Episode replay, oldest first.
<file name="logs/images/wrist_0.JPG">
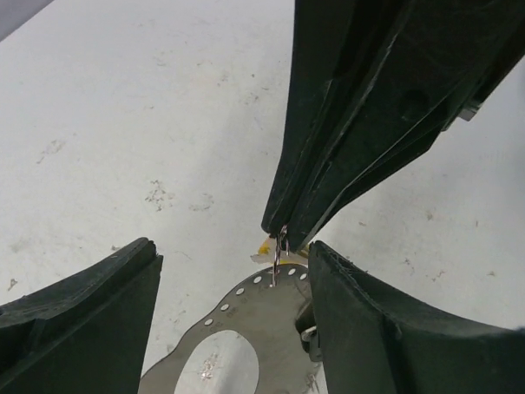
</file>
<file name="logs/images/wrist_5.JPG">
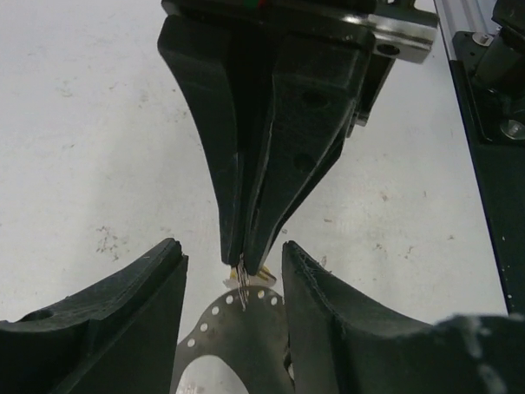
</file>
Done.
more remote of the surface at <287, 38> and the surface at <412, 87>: The surface at <412, 87>
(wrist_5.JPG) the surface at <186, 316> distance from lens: 30.0cm
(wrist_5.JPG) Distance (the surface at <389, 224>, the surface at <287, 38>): 29.2cm
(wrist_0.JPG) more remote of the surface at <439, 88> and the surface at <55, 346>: The surface at <439, 88>
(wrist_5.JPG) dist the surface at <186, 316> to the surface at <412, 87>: 37.7cm
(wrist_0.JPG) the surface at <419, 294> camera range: 32.1cm
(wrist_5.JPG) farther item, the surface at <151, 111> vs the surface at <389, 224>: The surface at <151, 111>
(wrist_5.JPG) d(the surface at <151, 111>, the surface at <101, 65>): 10.6cm
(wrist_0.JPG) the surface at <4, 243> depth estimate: 34.4cm
